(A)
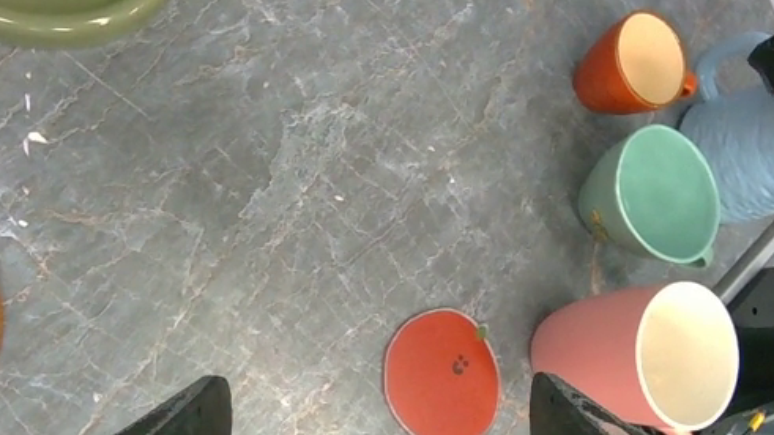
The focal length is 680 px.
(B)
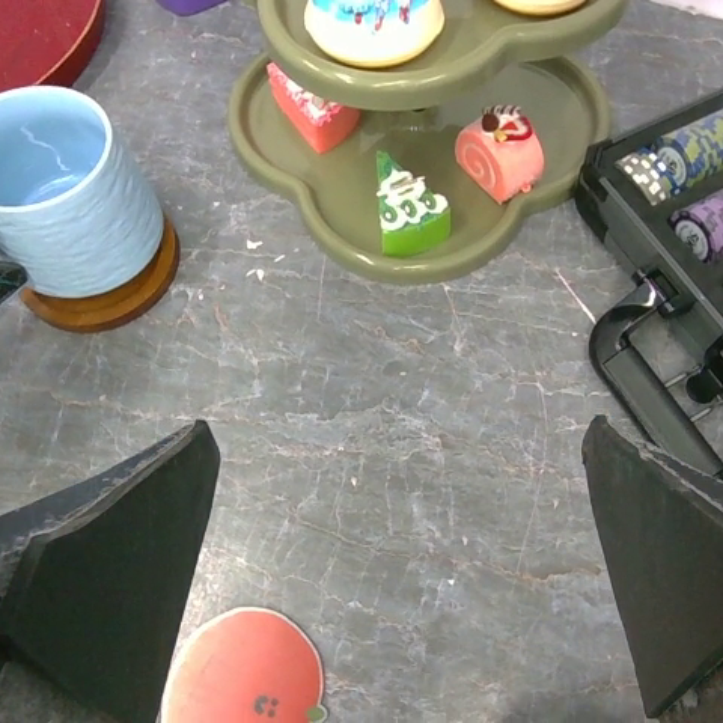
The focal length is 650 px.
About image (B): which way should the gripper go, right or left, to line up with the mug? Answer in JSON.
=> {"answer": "left"}
